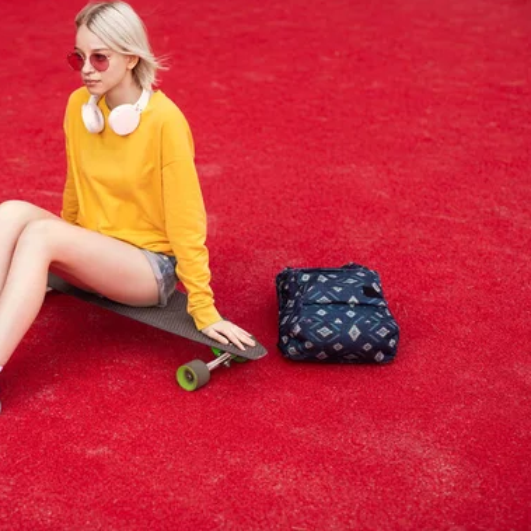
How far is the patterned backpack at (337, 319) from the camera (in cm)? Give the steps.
Opposite edges: (278, 326), (399, 326)
Real span ≈ 35.2 cm
Span in pixels = 399 − 278 = 121 px
Focal length ≈ 790 px
Distance from the camera = focal length × real span / span in pixels = 790 × 35.2 / 121 = 229.8 cm
